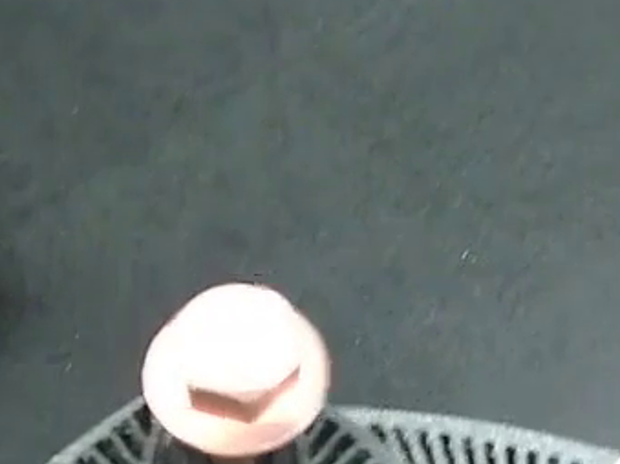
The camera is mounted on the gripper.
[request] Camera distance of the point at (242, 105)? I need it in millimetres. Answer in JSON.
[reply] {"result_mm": 268}
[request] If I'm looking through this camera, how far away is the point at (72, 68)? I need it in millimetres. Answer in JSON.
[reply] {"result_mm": 256}
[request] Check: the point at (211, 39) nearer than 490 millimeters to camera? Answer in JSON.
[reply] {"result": true}
